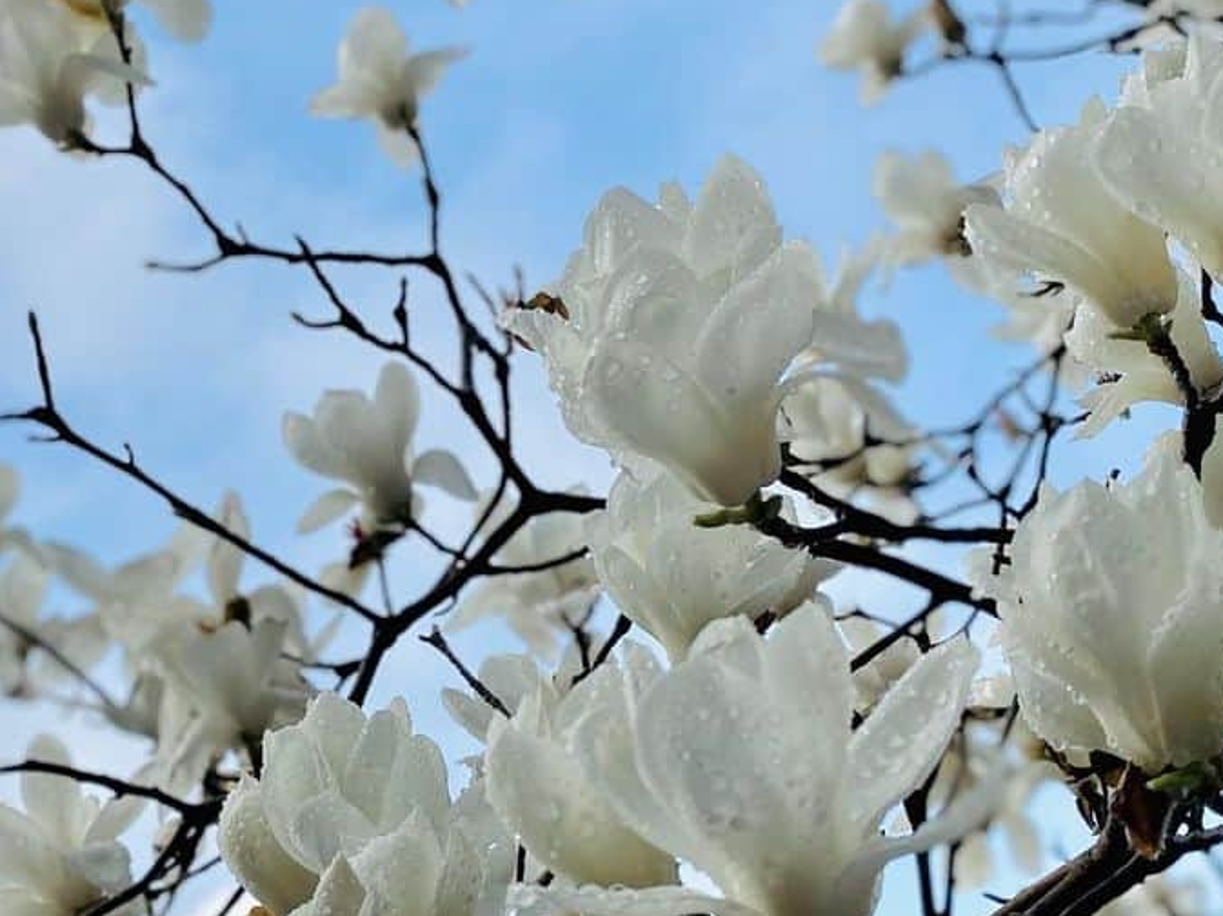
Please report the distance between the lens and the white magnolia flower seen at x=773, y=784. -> Depth: 73.3 centimeters.
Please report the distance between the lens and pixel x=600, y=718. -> Depth: 74.3 centimeters.
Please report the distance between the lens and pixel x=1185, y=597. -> Depth: 74.2 centimeters.
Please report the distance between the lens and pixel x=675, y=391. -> Depth: 76.7 centimeters.
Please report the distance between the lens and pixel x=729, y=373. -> Depth: 76.8 centimeters.
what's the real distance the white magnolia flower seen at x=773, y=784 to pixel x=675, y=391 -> About 10.8 centimeters apart.
